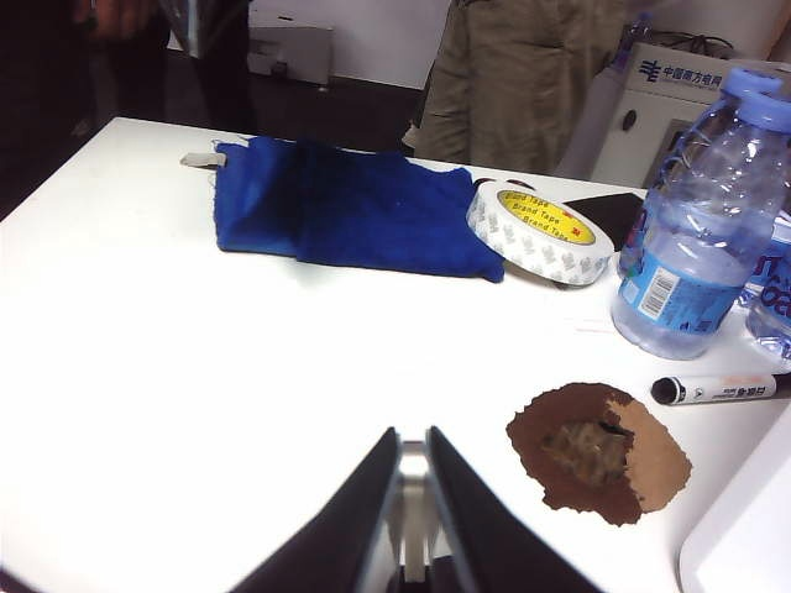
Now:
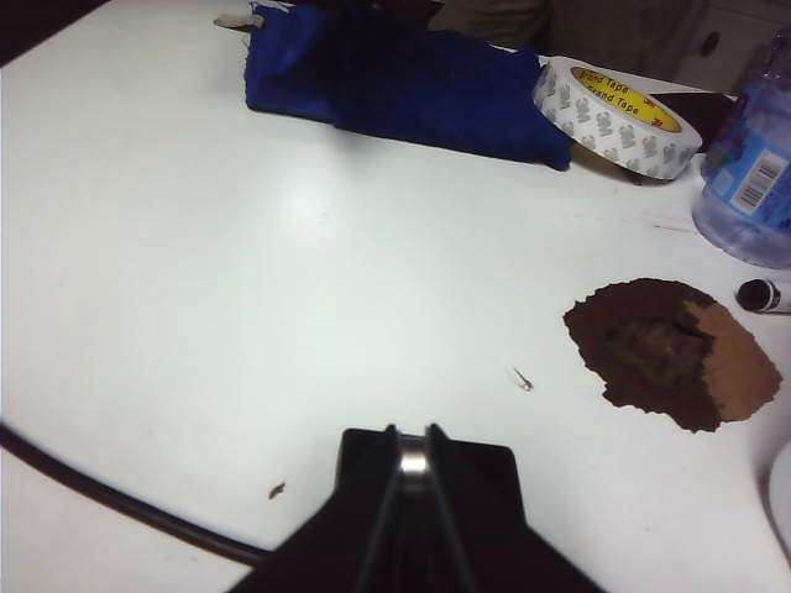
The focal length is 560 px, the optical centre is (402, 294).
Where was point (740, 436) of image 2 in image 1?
[658, 525]
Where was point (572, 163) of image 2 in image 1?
[506, 275]
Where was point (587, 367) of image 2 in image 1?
[528, 475]
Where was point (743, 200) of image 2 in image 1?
[648, 308]
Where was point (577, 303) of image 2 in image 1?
[517, 413]
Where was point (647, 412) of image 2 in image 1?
[579, 511]
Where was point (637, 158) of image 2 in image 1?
[559, 271]
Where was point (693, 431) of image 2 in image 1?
[619, 526]
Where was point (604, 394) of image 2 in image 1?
[544, 500]
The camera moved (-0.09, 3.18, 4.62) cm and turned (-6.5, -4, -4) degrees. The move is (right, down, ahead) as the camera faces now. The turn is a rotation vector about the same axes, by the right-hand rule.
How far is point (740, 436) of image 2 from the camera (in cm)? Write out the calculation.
Same point in image 1: (658, 525)
Lens distortion: small
With the camera's turn undone = (658, 525) rotated by (6.5, 4, 4) degrees = (680, 478)
Shift in x = 680 - 740 = -60 px
Pixels from centre = 680 - 402 = 278 px
Depth = (focal length * move right - pixels from centre * move ahead) / shift = (560 * (-0.09) - 278 * 4.62) / (-60) = (-50.4 - 1284.36) / (-60) = -1334.76 / (-60) = 22.2 cm
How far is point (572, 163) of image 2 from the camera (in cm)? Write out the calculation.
Same point in image 1: (506, 275)
Lens distortion: small
With the camera's turn undone = (506, 275) rotated by (6.5, 4, 4) degrees = (552, 219)
Shift in y = 219 - 163 = 56 px
Pixels from centre = 219 - 294 = -75 px
Depth = (focal length * move down - pixels from centre * move ahead) / shift = (560 * 3.18 - (-75) * 4.62) / 56 = (1780.8 - (-346.5)) / 56 = 2127.3 / 56 = 38.0 cm
